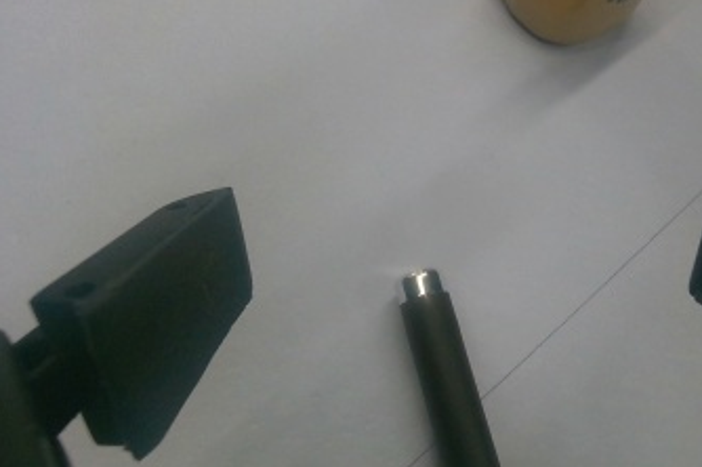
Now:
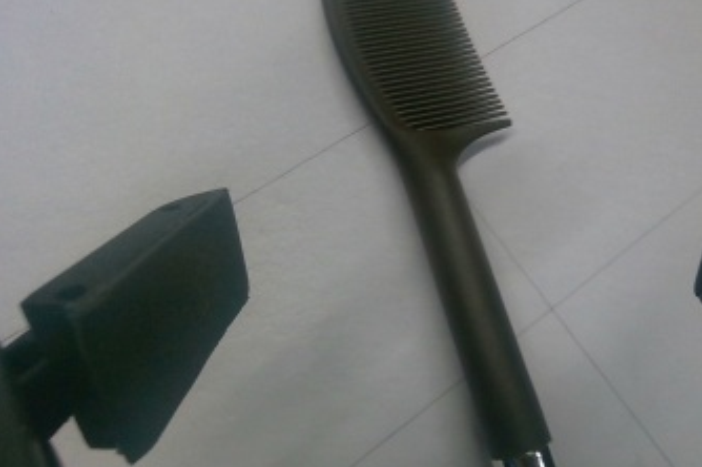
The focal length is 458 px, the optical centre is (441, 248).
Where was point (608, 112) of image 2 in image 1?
[648, 409]
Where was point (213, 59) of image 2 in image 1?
[250, 398]
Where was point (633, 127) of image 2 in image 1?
[673, 423]
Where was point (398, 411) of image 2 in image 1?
out of view
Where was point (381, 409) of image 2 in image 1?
out of view
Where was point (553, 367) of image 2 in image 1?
out of view
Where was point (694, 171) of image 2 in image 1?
out of view
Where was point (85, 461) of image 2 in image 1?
out of view
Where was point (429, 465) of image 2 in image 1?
out of view
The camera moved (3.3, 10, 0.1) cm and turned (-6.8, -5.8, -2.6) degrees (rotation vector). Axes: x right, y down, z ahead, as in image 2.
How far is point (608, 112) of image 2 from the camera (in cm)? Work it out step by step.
In image 1: (648, 409)
Lens distortion: small
Without the rotation = (648, 409) rotated by (6.8, 5.8, 2.6) degrees = (691, 367)
Parallax in y = 367 - 112 = 255 px
Pixels from centre = 367 - 248 = 119 px
Depth = (focal length · move down - pixels from centre · move ahead) / parallax = (458 · 10 - 119 · 0.1) / 255 = (4580 - 11.9) / 255 = 4568.1 / 255 = 17.9 cm
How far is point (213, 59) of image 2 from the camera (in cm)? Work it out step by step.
In image 1: (250, 398)
Lens distortion: small
Without the rotation = (250, 398) rotated by (6.8, 5.8, 2.6) degrees = (302, 328)
Parallax in y = 328 - 59 = 269 px
Pixels from centre = 328 - 248 = 80 px
Depth = (focal length · move down - pixels from centre · move ahead) / parallax = (458 · 10 - 80 · 0.1) / 269 = (4580 - 8) / 269 = 4572 / 269 = 17.0 cm
